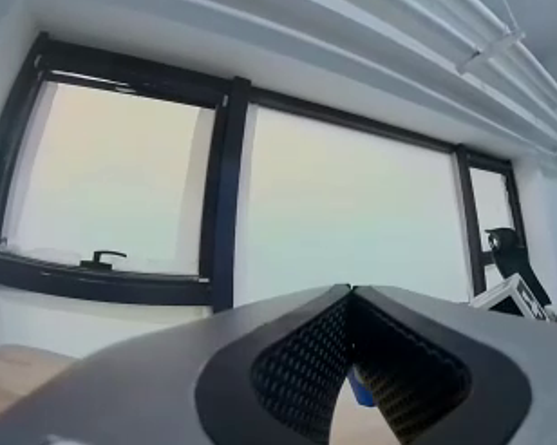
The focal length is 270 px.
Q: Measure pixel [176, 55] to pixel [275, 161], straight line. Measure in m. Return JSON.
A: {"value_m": 0.64}
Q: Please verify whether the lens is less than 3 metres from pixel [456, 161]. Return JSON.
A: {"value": true}
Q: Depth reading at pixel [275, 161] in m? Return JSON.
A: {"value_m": 1.29}
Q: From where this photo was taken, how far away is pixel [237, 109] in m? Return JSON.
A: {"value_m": 1.15}
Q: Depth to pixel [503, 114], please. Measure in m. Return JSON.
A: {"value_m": 1.53}
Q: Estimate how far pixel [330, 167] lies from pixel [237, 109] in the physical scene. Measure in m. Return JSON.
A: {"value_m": 0.55}
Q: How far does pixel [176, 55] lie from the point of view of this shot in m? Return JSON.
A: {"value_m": 1.03}
